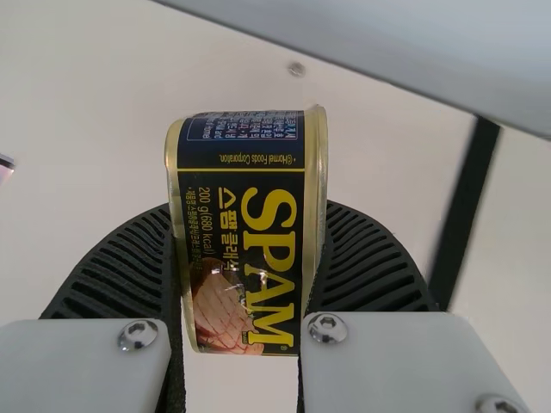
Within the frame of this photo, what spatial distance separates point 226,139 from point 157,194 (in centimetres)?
21.2

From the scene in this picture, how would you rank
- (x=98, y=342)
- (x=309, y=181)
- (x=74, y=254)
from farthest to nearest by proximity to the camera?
(x=74, y=254) > (x=309, y=181) > (x=98, y=342)

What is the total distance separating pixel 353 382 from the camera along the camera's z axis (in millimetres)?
54

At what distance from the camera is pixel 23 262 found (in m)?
0.275

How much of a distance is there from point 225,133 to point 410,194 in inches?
8.79

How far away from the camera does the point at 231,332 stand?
10.9 cm

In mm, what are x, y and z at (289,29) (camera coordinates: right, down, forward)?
(14, -183, 349)

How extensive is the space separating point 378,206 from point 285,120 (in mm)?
200

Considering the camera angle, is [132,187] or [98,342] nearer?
[98,342]

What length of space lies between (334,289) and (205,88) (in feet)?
0.904

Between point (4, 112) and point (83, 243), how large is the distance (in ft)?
0.513

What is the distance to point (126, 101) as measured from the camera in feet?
1.023

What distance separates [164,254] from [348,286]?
0.051m

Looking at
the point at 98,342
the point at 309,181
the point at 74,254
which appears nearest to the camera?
the point at 98,342

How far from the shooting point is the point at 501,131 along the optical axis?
0.958ft

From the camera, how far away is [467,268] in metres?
0.261

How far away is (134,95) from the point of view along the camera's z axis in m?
0.313

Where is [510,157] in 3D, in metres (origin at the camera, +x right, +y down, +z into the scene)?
(0.199, -0.042, 0.285)

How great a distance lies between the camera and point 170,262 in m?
0.091

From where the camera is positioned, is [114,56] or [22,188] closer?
[22,188]

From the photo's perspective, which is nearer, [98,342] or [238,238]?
[98,342]

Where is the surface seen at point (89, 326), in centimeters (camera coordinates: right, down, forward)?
(-3.6, 2.3, 6.4)

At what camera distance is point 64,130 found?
30.6 cm
